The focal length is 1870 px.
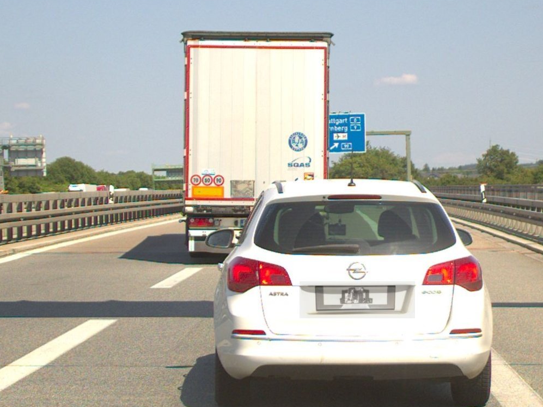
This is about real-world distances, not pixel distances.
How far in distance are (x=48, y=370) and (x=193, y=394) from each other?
201cm

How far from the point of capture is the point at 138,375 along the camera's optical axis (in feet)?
46.0

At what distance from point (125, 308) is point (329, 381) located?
10.8m

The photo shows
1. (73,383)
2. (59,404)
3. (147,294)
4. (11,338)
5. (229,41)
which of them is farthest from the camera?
(229,41)

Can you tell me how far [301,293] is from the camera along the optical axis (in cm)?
1064

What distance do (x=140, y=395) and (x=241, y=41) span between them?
19708mm

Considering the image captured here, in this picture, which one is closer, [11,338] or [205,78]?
[11,338]

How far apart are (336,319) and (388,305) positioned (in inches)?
12.2

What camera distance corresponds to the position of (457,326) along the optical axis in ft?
34.9

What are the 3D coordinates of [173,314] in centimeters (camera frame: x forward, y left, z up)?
(2012, 106, -119)

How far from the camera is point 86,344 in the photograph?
16.5 m

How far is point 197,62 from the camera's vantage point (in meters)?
31.7

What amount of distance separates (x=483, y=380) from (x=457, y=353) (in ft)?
0.75

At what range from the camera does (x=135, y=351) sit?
52.6 feet

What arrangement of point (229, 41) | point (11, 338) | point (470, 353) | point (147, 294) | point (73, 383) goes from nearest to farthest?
1. point (470, 353)
2. point (73, 383)
3. point (11, 338)
4. point (147, 294)
5. point (229, 41)

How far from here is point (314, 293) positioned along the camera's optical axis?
10.6 meters

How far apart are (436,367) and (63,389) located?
3.50 metres

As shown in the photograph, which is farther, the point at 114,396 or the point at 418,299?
the point at 114,396

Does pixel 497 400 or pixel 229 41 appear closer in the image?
pixel 497 400

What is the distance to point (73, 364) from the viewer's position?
14.9 metres

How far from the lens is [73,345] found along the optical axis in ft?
54.1

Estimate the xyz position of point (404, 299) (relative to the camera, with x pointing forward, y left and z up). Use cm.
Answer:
(1072, -77, -55)

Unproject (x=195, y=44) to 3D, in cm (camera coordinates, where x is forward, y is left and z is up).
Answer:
(3196, 130, 271)
